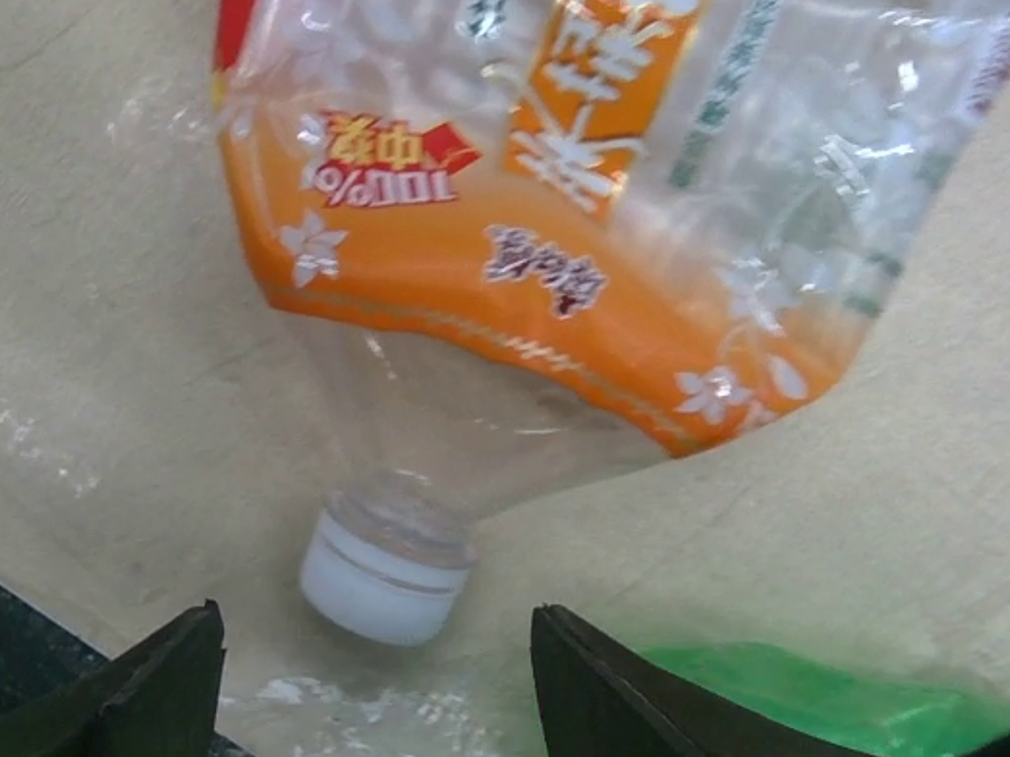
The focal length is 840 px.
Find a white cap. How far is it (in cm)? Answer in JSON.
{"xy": [383, 595], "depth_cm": 15.0}
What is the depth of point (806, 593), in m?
0.19
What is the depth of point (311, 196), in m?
0.13
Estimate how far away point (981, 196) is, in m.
0.18
